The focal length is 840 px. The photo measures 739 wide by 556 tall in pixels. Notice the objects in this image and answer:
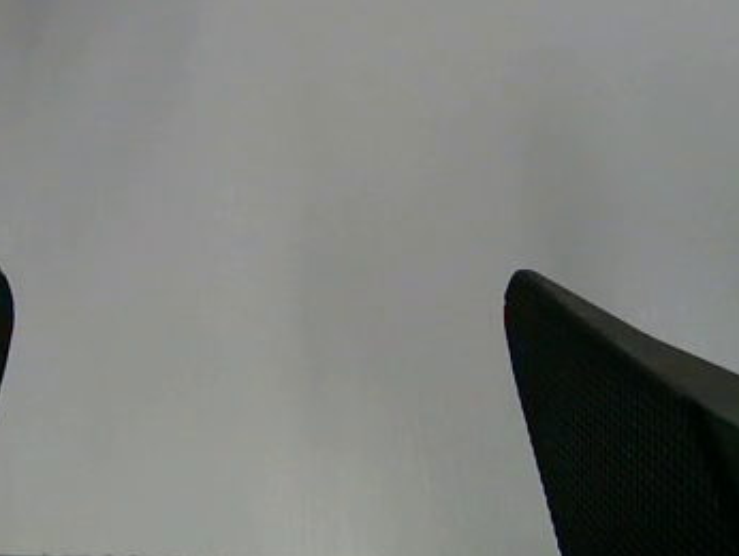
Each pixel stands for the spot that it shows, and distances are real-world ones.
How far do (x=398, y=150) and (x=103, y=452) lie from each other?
244mm

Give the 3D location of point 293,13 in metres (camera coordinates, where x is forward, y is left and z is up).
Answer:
(0.462, 0.043, 0.150)

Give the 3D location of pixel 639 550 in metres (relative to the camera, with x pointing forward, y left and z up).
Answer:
(0.104, -0.030, -0.031)

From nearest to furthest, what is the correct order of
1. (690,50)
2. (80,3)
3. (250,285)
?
(690,50) < (250,285) < (80,3)

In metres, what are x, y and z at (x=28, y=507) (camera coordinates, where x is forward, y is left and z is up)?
(0.505, 0.208, -0.140)

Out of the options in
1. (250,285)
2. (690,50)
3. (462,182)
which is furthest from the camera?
(250,285)

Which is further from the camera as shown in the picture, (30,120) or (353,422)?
(30,120)

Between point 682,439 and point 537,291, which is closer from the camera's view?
point 682,439

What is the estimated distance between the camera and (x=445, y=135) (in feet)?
1.364

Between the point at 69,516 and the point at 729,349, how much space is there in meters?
0.363

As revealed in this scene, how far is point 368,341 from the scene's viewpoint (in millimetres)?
422

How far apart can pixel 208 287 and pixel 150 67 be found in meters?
0.149

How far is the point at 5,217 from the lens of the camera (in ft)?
1.787

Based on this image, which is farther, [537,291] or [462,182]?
[462,182]

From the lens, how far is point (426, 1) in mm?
428

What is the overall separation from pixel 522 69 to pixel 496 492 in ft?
0.639

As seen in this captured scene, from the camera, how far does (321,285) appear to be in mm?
436

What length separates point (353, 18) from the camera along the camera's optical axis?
44.5cm

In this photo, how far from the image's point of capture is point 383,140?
0.430 metres

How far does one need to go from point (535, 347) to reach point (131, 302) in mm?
388

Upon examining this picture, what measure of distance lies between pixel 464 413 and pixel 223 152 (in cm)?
19.8

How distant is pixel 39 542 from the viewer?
0.498 metres

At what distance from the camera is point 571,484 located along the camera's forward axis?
0.125 metres
